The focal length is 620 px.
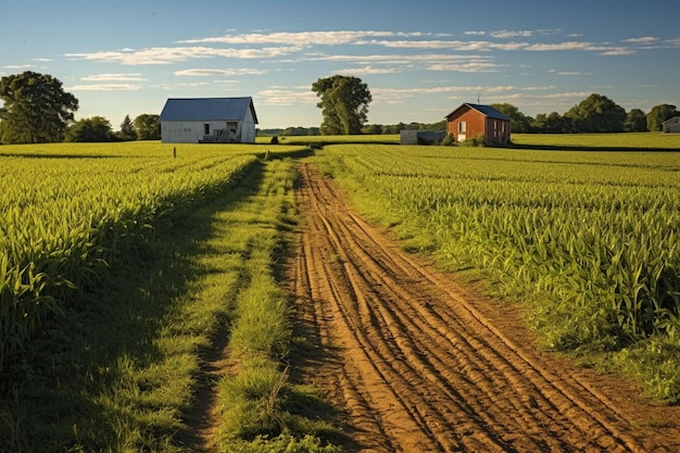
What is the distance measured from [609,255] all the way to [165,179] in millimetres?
15223

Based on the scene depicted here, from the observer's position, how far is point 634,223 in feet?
38.5

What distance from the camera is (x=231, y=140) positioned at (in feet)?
254

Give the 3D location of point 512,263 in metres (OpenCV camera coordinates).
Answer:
(2.91, 0.62, 10.46)

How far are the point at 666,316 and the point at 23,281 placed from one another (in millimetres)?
7620

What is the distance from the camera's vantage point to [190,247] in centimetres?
1306

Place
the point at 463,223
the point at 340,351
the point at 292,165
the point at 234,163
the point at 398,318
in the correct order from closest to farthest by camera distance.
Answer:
the point at 340,351 → the point at 398,318 → the point at 463,223 → the point at 234,163 → the point at 292,165

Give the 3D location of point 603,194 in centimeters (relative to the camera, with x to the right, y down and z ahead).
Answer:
(868, -104, 2039)

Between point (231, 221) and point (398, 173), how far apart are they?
554 inches

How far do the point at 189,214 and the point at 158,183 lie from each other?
7.33 ft

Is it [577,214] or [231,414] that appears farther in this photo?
[577,214]

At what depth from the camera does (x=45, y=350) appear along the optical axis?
674 centimetres

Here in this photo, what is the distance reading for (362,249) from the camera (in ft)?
45.8

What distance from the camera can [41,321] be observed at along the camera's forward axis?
23.8ft

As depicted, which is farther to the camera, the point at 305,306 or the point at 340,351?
the point at 305,306

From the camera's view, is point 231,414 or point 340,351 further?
point 340,351

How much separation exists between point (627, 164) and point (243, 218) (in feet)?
128

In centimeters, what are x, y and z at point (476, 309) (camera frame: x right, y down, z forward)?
(205, 124, 930)

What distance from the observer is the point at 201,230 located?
15.1 m

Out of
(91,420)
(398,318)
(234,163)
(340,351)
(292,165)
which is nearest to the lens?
(91,420)

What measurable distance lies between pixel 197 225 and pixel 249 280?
5.80 m

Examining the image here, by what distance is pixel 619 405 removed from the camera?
19.5ft

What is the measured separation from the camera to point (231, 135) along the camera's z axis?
77.8 meters
